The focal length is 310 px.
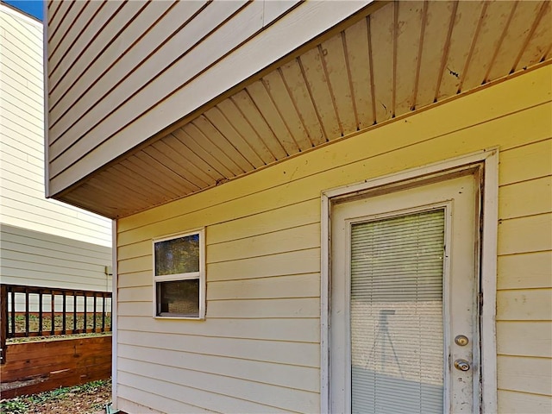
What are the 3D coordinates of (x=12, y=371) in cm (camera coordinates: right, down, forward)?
(-324, 202, 377)

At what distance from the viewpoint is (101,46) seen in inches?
88.2

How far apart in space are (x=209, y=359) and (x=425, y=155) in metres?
2.22

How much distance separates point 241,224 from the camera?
2422mm

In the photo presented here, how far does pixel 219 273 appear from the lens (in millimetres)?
2533

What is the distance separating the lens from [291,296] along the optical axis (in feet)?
6.77

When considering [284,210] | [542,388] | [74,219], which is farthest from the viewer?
[74,219]

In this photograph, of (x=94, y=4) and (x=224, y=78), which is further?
(x=94, y=4)

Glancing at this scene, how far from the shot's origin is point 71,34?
261 centimetres

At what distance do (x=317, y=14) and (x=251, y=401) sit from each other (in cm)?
238

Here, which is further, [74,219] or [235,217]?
[74,219]

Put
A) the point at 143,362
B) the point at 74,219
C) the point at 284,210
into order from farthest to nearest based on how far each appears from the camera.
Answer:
the point at 74,219, the point at 143,362, the point at 284,210

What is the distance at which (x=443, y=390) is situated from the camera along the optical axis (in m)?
1.49

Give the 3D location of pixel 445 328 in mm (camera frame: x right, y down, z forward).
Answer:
(835, 597, 1511)

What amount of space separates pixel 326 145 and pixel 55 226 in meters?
5.65

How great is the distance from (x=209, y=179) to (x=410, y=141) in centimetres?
156

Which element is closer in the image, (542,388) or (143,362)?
(542,388)

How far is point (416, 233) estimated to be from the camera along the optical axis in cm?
167

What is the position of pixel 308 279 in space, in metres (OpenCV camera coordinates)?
(0.21, 0.47, 1.98)

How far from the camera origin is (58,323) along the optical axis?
5020mm

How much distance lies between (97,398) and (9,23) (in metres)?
6.04

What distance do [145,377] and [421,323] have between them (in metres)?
2.80

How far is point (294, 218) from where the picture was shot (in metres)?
2.11
